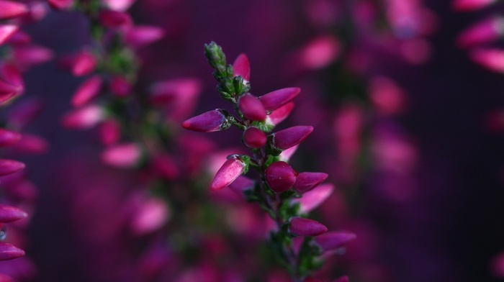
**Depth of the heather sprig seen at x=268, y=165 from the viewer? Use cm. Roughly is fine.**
9

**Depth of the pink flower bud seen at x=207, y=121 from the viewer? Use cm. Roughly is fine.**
8

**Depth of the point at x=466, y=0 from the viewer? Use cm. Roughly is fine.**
11

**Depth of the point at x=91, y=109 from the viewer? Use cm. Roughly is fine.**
11

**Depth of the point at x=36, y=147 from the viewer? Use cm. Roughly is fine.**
10

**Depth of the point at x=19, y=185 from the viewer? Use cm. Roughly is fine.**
10

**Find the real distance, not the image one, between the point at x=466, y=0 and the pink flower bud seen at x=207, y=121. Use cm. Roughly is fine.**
4

